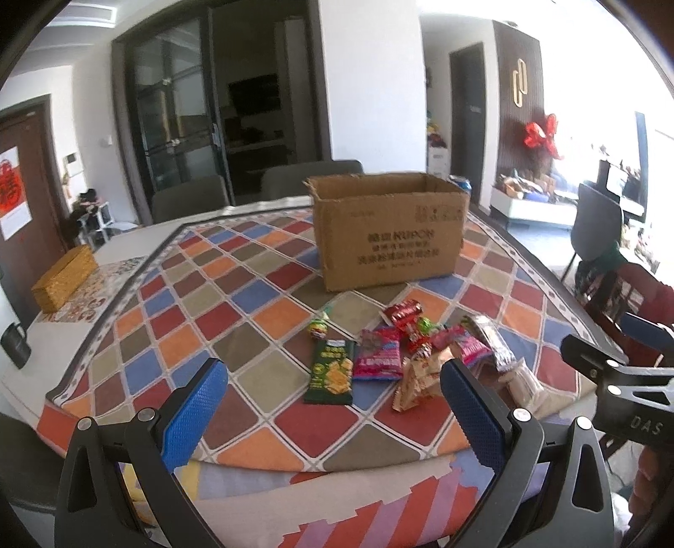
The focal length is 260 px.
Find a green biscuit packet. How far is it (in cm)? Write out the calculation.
Pixel: (333, 358)
Edges: (311, 371), (352, 372)
Size in pixels = √((352 - 311)² + (372 - 371)²) = 41 px
Actual size ≈ 4.6 cm
Distance from the camera = focal length × actual size / size in pixels = 260 × 4.6 / 41 = 29.2 cm
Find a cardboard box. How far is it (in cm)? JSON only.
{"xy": [389, 227], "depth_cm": 34.7}
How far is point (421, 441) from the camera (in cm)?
20.4
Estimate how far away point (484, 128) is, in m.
2.33
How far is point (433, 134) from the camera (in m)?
3.21
